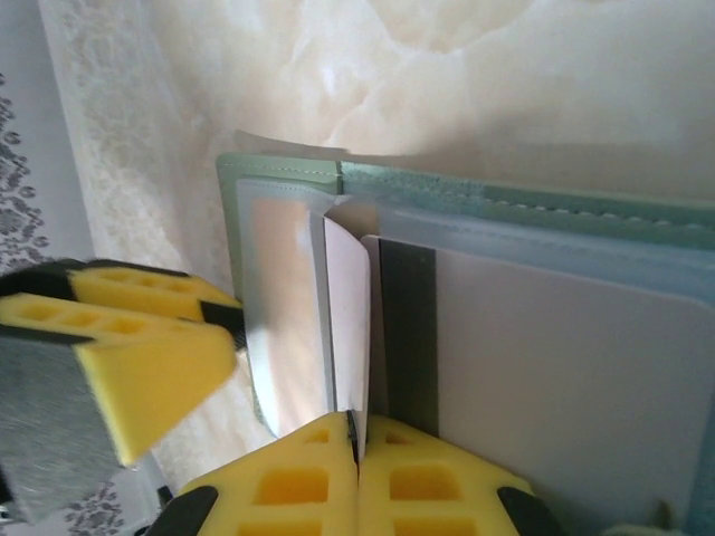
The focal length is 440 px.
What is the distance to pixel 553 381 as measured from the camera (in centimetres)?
7.0

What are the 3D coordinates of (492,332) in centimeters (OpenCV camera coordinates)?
(2.4, 1.0, 7.7)

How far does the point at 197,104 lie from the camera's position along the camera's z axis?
164mm

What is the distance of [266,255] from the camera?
139mm

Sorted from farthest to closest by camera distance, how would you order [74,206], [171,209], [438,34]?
[74,206] → [171,209] → [438,34]

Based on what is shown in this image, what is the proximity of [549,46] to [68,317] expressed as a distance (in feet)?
0.428

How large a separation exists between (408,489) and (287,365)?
3.03 inches

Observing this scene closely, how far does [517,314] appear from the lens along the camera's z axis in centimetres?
7.3

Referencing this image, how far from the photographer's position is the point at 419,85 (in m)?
0.082

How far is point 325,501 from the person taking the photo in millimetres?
63

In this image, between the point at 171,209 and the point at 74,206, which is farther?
the point at 74,206

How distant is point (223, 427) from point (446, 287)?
200mm

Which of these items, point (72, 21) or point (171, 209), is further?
point (72, 21)

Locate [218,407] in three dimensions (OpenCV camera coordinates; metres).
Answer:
(-0.076, 0.073, 0.239)

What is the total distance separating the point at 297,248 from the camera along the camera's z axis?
4.86 inches

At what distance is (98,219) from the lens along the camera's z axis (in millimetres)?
400

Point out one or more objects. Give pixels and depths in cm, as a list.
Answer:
- thin pale plastic card (348,324): 9.9 cm
